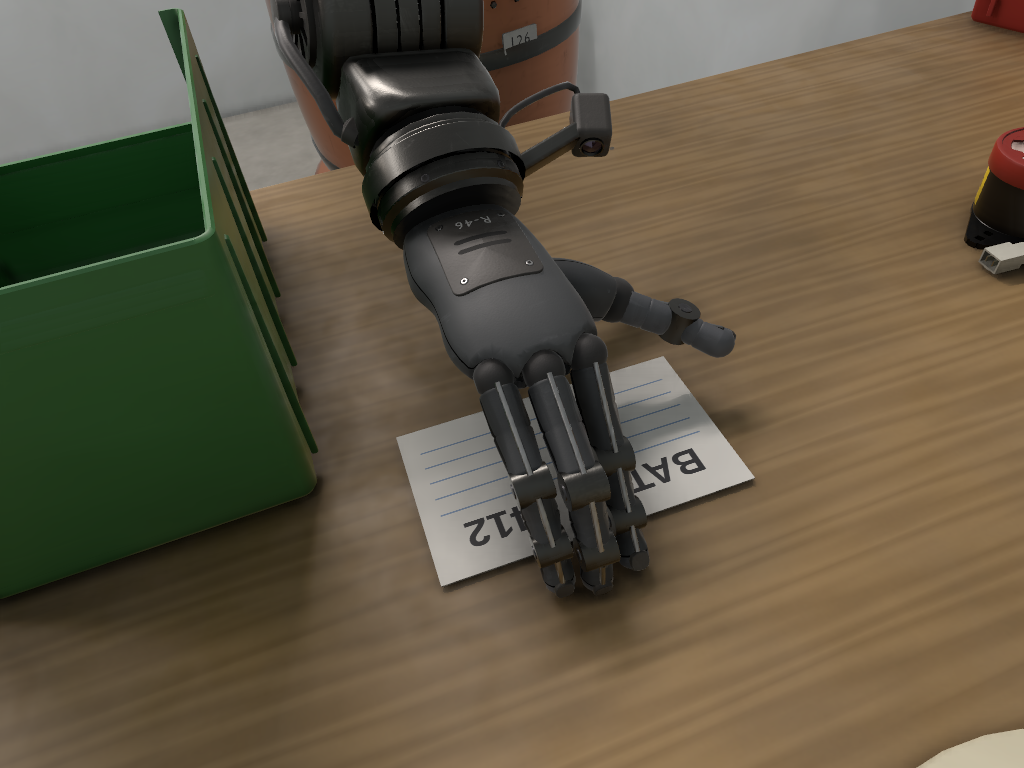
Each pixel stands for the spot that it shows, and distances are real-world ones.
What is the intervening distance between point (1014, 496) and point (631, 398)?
0.147m

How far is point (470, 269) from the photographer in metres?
0.255

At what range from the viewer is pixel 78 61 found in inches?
84.91

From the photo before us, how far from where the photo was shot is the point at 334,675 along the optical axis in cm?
23.9

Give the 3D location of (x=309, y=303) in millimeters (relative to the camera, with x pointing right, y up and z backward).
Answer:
(-109, 43, -386)

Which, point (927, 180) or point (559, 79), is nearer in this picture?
point (927, 180)

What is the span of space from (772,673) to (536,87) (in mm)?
737

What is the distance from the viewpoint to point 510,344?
23.9 cm

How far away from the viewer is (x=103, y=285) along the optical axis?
0.202 m

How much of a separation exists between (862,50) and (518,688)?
0.557m

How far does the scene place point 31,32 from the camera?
2071 millimetres

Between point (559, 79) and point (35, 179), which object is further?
point (559, 79)

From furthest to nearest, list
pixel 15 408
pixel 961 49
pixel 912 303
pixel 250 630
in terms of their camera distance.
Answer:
1. pixel 961 49
2. pixel 912 303
3. pixel 250 630
4. pixel 15 408

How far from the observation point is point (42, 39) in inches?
82.31

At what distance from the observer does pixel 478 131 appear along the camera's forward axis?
265mm

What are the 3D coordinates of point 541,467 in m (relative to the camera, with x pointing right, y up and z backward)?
(0.010, -0.027, -0.235)

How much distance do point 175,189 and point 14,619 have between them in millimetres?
251

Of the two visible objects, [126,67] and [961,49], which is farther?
[126,67]

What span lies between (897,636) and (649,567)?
0.267 ft

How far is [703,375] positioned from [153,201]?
0.325 metres

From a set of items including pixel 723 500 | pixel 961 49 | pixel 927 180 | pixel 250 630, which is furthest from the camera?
pixel 961 49

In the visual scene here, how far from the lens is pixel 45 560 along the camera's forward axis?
26.3cm

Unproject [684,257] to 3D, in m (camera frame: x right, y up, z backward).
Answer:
(0.093, 0.068, -0.388)
